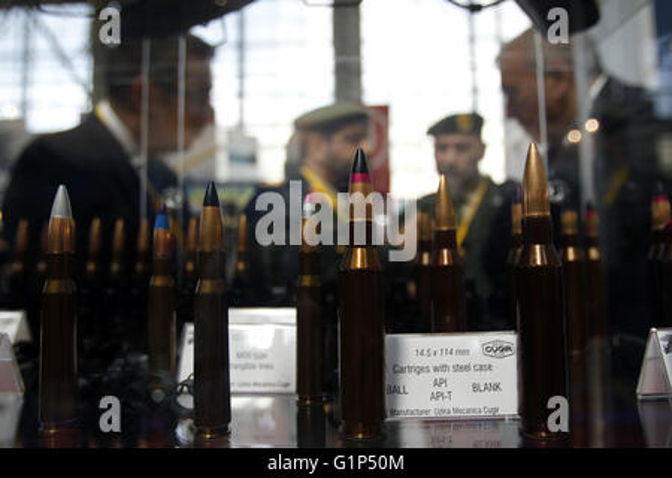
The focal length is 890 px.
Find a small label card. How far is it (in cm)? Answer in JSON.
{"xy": [451, 375], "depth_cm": 49.0}
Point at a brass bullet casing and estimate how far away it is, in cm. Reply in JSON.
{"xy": [539, 309], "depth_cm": 47.4}
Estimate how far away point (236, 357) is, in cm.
53.5
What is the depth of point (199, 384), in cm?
47.8
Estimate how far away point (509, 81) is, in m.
0.725
